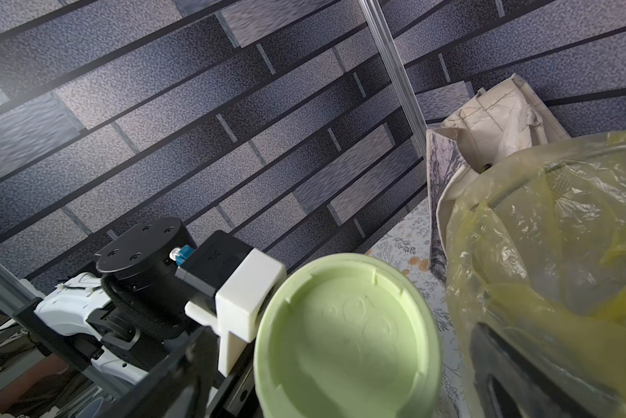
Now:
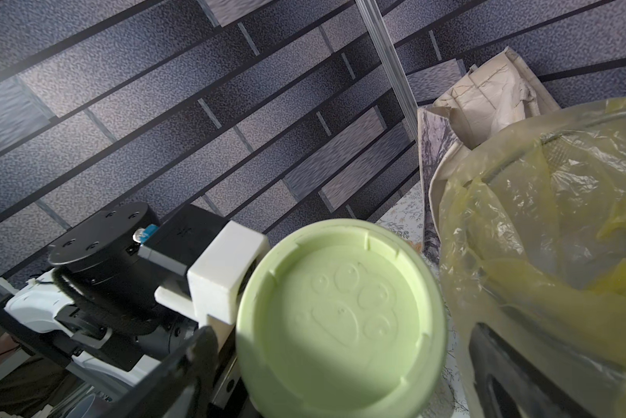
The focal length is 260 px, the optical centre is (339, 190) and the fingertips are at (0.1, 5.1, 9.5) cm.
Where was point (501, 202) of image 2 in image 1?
[506, 227]
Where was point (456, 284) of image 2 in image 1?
[462, 305]
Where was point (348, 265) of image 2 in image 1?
[355, 297]
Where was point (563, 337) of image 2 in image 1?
[561, 360]
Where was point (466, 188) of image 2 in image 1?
[472, 211]
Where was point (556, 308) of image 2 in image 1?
[555, 332]
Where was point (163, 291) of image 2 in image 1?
[192, 305]
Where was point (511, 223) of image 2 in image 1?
[515, 248]
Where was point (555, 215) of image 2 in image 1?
[558, 241]
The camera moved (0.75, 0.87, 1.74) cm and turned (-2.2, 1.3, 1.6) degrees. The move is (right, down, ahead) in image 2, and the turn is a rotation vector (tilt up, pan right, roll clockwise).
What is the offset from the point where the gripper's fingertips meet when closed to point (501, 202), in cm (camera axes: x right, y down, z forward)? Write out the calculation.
Same point in image 1: (506, 227)
Lens distortion: small, but non-square pixels can throw off triangulation
Depth ≈ 24.8 cm
Right of the camera = (x - centre x) · depth / focal length = (501 - 339) · 24.8 / 260 = 15.5 cm
Down from the camera = (y - centre y) · depth / focal length = (202 - 190) · 24.8 / 260 = 1.1 cm
From the fingertips = (right, down, depth) - fingertips = (15.5, 1.1, 24.8) - (0.1, 5.1, 9.5) = (15.4, -4.0, 15.3) cm
Between the fingers? no
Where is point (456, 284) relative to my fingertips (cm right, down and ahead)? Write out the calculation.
Same point in image 1: (462, 305)
Lens distortion: small
Corrected for the turn = (462, 305) rotated by (2.2, -1.3, -1.6) degrees = (456, 289)
Shift in y = 289 - 284 = 5 px, too small to triangulate
Depth ≈ 18.1 cm
Right of the camera ≈ 8.1 cm
Down from the camera ≈ 6.1 cm
From the fingertips = (right, down, depth) - fingertips = (8.1, 6.1, 18.1) - (0.1, 5.1, 9.5) = (8.0, 1.0, 8.6) cm
Between the fingers? no
